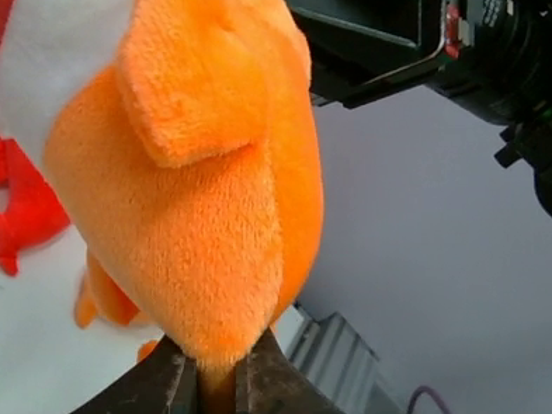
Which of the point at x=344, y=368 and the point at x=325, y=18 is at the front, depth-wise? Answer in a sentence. The point at x=344, y=368 and the point at x=325, y=18 differ in depth, and the closer of them is the point at x=325, y=18.
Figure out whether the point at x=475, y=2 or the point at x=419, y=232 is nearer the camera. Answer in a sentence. Of the point at x=419, y=232 and the point at x=475, y=2, the shallower in depth is the point at x=475, y=2.
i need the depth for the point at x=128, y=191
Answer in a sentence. The point at x=128, y=191 appears at a camera distance of 11.2 centimetres.
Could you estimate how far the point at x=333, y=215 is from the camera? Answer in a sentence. From where the picture was taken, the point at x=333, y=215 is about 68.1 centimetres away.
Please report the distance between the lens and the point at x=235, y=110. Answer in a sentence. The z-distance from the camera to the point at x=235, y=110 is 11.1 centimetres.
